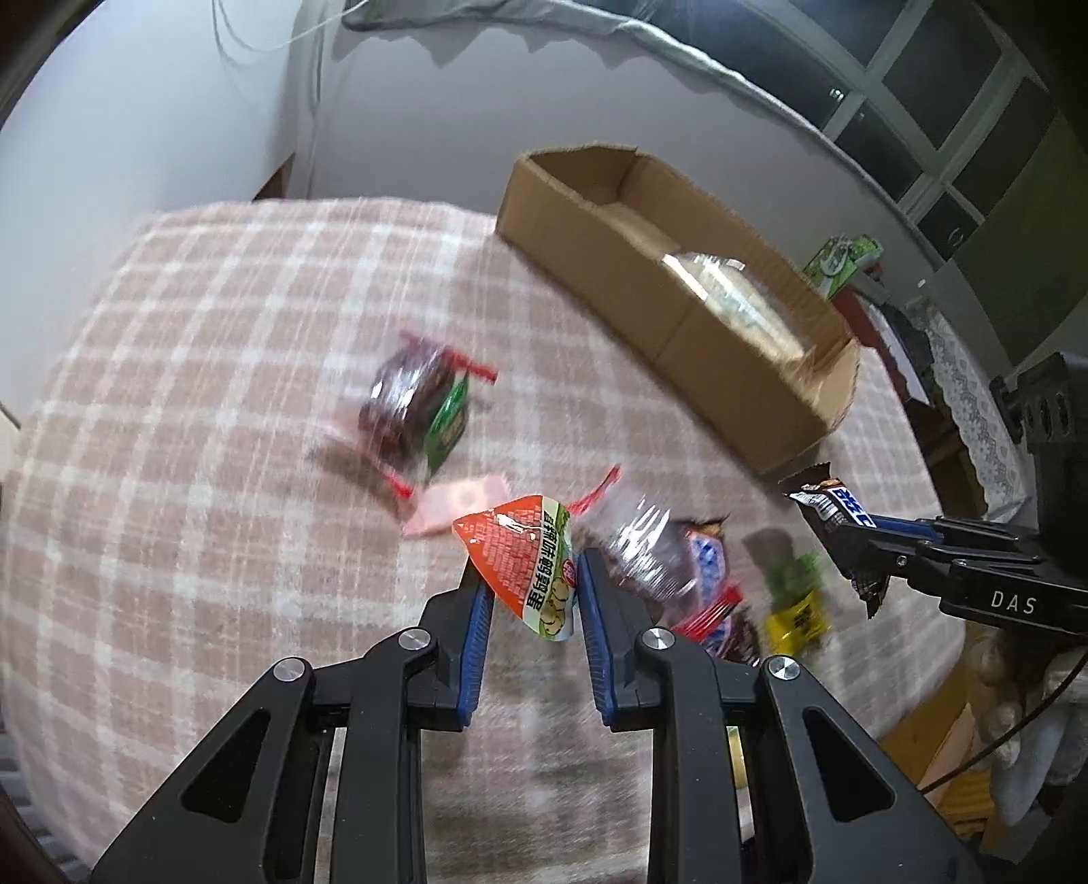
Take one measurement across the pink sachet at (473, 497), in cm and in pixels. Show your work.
Real span ≈ 4.3 cm
Opposite edges: (412, 513), (509, 489)
Apparent span = √((509 - 412)² + (513 - 489)²) = 100 px
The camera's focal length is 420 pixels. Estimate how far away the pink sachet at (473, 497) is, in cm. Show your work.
Depth = focal length × real span / apparent span = 420 × 4.3 / 100 = 18.1 cm
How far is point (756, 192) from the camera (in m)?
0.630
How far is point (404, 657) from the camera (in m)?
0.072
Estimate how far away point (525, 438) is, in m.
0.200
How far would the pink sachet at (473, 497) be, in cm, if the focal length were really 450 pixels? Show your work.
Depth = focal length × real span / apparent span = 450 × 4.3 / 100 = 19.4 cm
